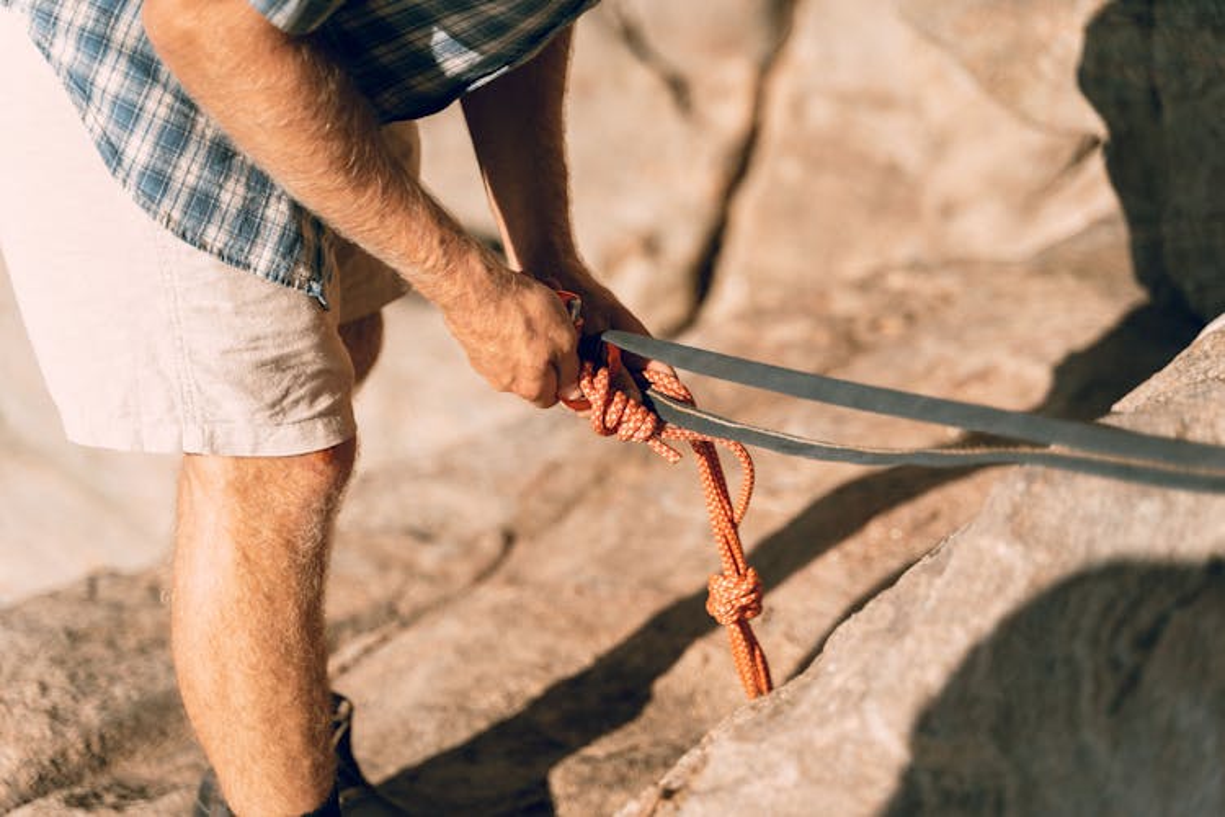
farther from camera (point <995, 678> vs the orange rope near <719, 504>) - the orange rope near <719, 504>
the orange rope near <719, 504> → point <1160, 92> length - 0.75m
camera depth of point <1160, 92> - 1.92m
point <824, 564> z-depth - 1.81m
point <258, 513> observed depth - 1.36m
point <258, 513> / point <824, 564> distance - 0.63m
